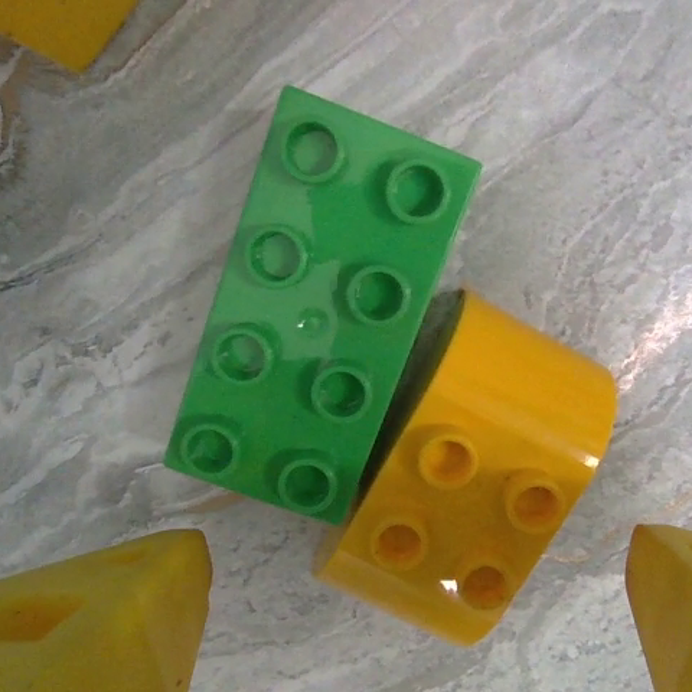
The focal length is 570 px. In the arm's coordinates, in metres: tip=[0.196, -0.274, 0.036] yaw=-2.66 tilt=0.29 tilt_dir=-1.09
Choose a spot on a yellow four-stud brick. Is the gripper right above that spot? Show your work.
Yellow four-stud brick: at (473, 499)
Where the gripper would land: (415, 559)
Gap right in the picture ≈ 0.010 m
Gap up in the picture ≈ 0.010 m
Picture right, in the arm's axes = (cos(yaw), sin(yaw)) = (cos(-2.66), sin(-2.66)) = (-0.886, -0.463)
Picture up, in the arm's axes = (-sin(yaw), cos(yaw)) = (0.463, -0.886)
Move = gap right × picture right + gap up × picture up = 0.010 × (-0.886, -0.463) + 0.010 × (0.463, -0.886) = (-0.004, -0.013) m
Target = tip + move = (0.196, -0.274) + (-0.004, -0.013) = (0.192, -0.287) m
Distance to move = √((-0.004)² + (-0.013)²) = 0.014 m
Lined up (within 0.02 m)? 0.014 < 0.02, so yes
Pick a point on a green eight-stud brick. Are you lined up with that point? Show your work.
Green eight-stud brick: at (323, 303)
Where the gripper would land: (415, 559)
Gap right in the picture ≈ -0.014 m
Gap up in the picture ≈ 0.042 m
Picture right, in the arm's axes = (cos(yaw), sin(yaw)) = (cos(-2.66), sin(-2.66)) = (-0.886, -0.463)
Picture up, in the arm's axes = (-sin(yaw), cos(yaw)) = (0.463, -0.886)
Move = gap right × picture right + gap up × picture up = -0.014 × (-0.886, -0.463) + 0.042 × (0.463, -0.886) = (0.032, -0.031) m
Target = tip + move = (0.196, -0.274) + (0.032, -0.031) = (0.228, -0.305) m
Distance to move = √(0.032² + (-0.031)²) = 0.045 m
Lined up (within 0.02 m)? 0.045 ≥ 0.02, so no
